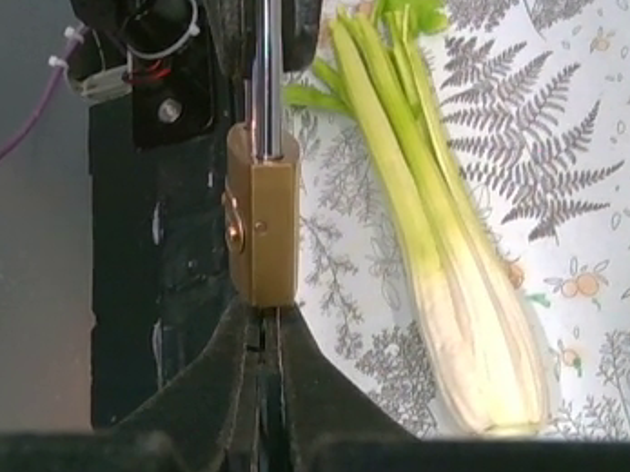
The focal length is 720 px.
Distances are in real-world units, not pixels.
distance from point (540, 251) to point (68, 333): 329 mm
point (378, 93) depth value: 466 mm
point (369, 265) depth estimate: 456 mm
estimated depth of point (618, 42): 452 mm
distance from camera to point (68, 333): 512 mm
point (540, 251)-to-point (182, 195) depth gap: 93 mm
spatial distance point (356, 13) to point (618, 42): 168 mm
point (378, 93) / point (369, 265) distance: 112 mm
